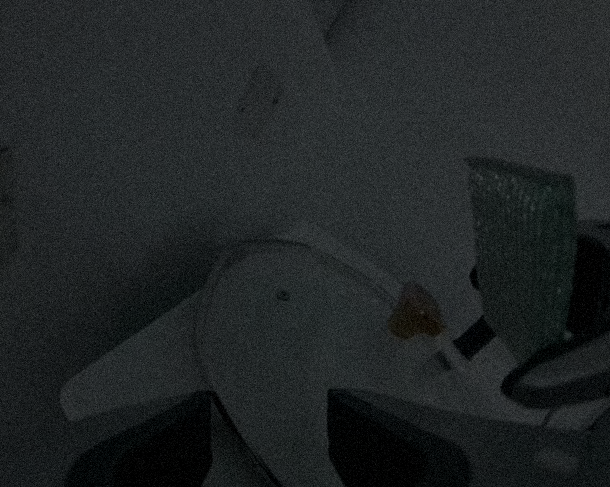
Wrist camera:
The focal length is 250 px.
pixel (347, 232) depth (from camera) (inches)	18.3
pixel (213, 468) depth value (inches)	2.9
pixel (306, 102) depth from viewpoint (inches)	11.0
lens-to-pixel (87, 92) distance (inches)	2.8
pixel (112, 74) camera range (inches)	3.0
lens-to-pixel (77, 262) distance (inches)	4.0
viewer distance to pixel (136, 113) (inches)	3.9
